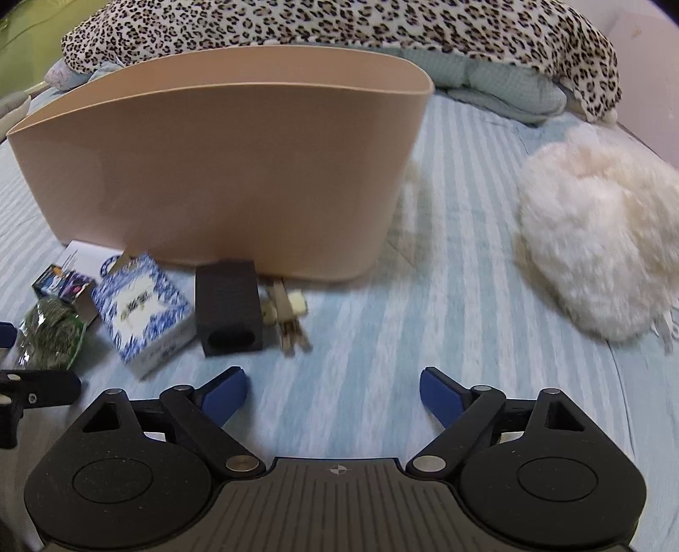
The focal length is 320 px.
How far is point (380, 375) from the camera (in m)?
0.156
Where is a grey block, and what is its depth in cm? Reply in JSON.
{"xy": [228, 309], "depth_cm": 14.0}
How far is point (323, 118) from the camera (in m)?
0.102
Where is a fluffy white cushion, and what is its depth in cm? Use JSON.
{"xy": [594, 246], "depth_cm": 15.3}
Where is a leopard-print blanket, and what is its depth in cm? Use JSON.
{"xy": [339, 24], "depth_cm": 45.5}
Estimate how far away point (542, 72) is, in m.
0.417
